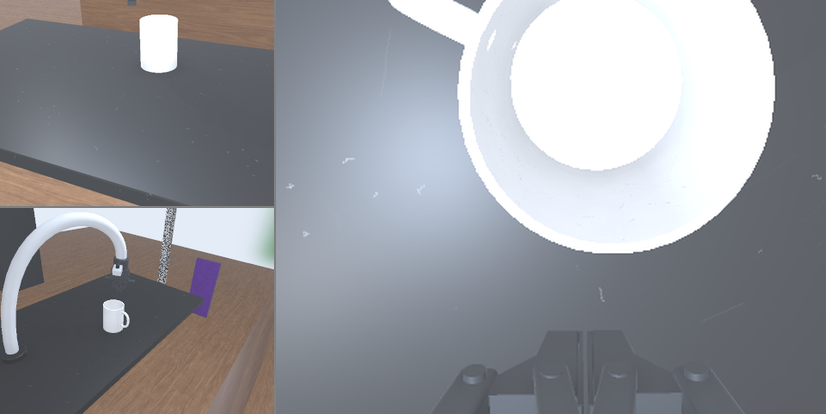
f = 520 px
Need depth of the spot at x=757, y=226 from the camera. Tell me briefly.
The depth of the spot at x=757, y=226 is 26.3 cm.

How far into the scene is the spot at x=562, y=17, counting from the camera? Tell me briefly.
Looking through the camera, the spot at x=562, y=17 is about 23.5 cm away.

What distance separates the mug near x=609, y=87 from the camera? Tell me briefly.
The camera sees the mug near x=609, y=87 at a depth of 24.3 cm.

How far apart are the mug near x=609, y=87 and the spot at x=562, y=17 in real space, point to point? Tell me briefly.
Measured point to point, the mug near x=609, y=87 and the spot at x=562, y=17 are 3.8 cm apart.

